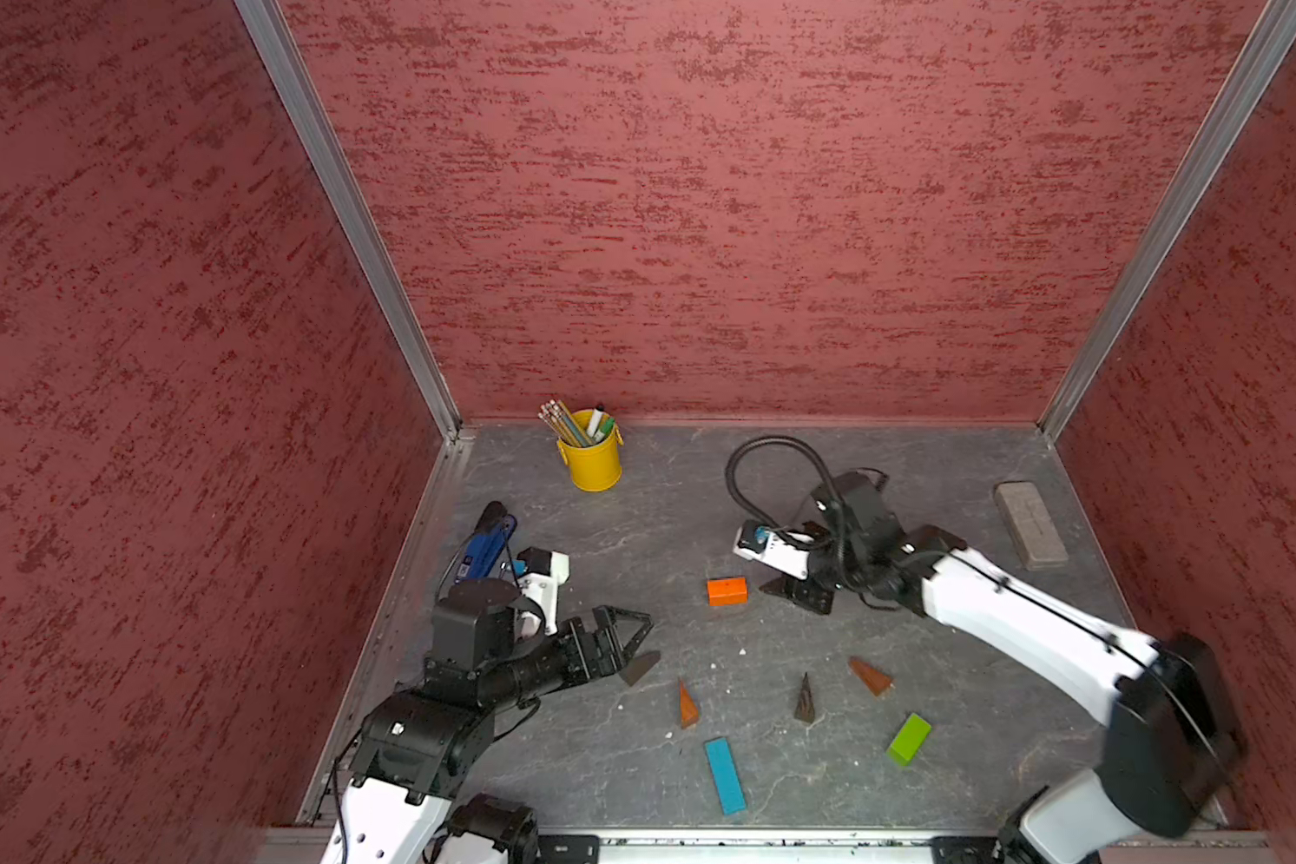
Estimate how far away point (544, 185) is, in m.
0.892
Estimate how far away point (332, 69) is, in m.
0.792
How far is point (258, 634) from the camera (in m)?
0.759
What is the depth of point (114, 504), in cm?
57.7
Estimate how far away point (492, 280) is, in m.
1.024
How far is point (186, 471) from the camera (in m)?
0.655
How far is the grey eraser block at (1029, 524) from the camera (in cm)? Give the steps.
Edge pixels: (1008, 481), (1050, 566)
Real size ≈ 16.4 cm
Size in pixels = √((1050 − 1008)² + (566 − 481)²) = 95 px
Focal length ≈ 630 px
Depth = focal length × real size / size in pixels = 630 × 16.4 / 95 = 108.8 cm
